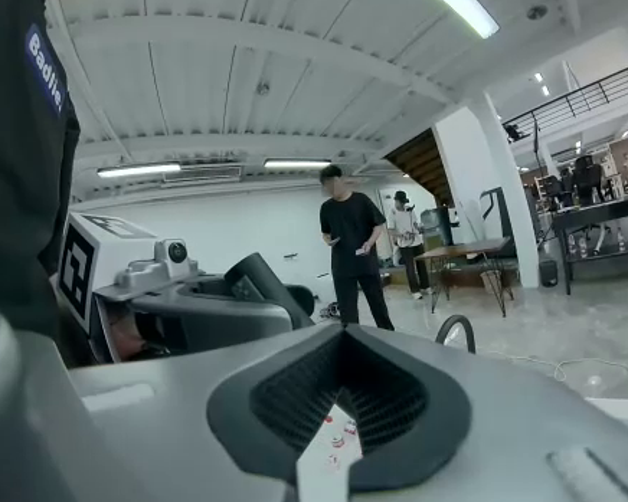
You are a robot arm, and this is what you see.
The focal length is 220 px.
Check whether the distance from the camera to the spot at (242, 190) is below 8 m.
(A) No
(B) Yes
=> B
Check whether the distance from the camera to the spot at (494, 128) is below 0.79 m.
(A) No
(B) Yes
=> A
Check whether the distance from the camera to the spot at (464, 266) is below 4 m.
(A) Yes
(B) No
=> A
Check whether the distance from the camera to the spot at (510, 167) is below 3.8 m.
(A) Yes
(B) No
=> A
Check whether the distance from the camera to the spot at (412, 301) is below 7 m.
(A) No
(B) Yes
=> B
Check whether the distance from the camera to the spot at (359, 107) is below 1.6 m.
(A) Yes
(B) No
=> B
